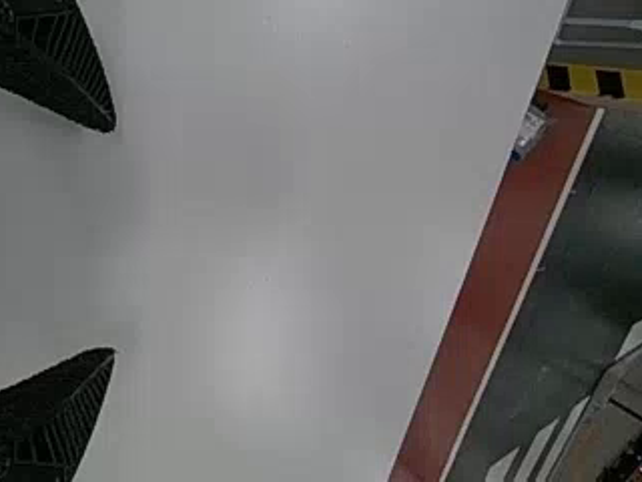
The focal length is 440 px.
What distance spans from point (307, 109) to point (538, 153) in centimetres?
225.6

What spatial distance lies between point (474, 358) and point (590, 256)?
145.7 centimetres

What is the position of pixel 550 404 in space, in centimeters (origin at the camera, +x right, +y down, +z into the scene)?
(237.1, 170.0, 468.1)

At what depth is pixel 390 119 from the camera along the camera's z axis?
31.9 centimetres

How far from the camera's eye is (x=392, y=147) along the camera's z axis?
330 millimetres

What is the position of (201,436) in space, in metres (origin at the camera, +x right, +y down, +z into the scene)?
(-0.102, 0.167, 0.363)

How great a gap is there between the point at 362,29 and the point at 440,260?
0.734ft

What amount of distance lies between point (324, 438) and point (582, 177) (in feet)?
9.325

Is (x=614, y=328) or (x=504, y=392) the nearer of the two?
(x=504, y=392)

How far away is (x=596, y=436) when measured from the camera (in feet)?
21.693

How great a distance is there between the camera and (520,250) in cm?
257.5

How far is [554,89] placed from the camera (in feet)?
6.093

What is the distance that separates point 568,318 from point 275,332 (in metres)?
4.090

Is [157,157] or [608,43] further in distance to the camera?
[608,43]

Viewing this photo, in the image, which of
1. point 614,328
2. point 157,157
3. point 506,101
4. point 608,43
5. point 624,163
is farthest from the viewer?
point 614,328

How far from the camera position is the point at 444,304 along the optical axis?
0.453m

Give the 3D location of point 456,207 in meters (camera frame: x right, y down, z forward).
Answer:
(0.120, -0.030, 0.400)

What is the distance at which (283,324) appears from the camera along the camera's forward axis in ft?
1.158

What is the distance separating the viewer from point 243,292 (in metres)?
0.326

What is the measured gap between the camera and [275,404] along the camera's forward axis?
0.384m

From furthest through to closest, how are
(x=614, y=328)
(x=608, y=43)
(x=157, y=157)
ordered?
(x=614, y=328) → (x=608, y=43) → (x=157, y=157)

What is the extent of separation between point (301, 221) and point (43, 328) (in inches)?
7.36

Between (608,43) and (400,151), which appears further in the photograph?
(608,43)
